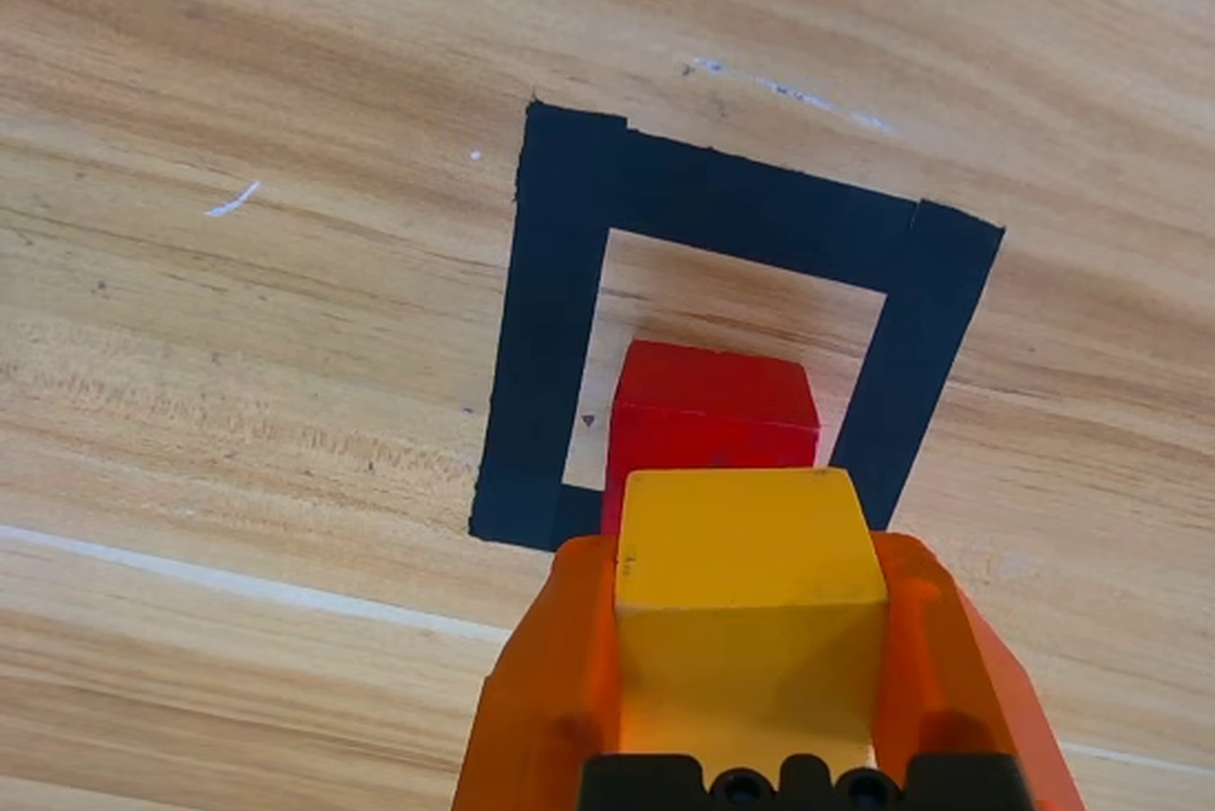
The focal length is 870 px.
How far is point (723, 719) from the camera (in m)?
0.136
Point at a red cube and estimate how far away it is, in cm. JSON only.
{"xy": [712, 418], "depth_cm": 16.2}
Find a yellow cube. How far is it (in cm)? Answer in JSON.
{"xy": [734, 549], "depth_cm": 13.4}
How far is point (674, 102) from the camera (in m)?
0.173
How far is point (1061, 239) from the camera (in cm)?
18.5
